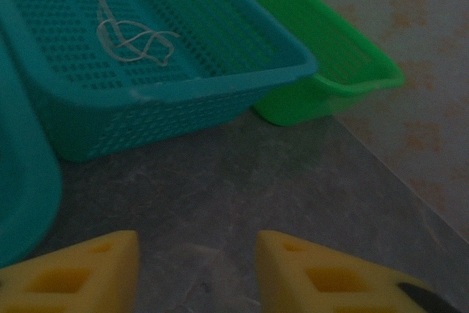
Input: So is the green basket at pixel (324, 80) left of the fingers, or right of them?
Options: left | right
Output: right
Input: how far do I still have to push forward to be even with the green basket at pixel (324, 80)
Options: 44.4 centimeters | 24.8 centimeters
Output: 24.8 centimeters
